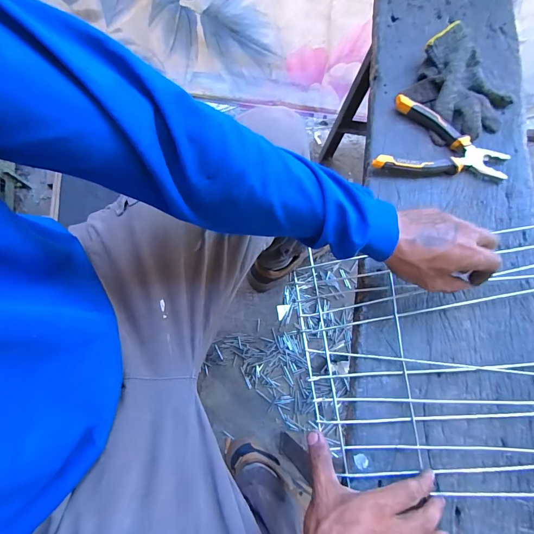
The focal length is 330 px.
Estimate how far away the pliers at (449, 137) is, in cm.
48.9
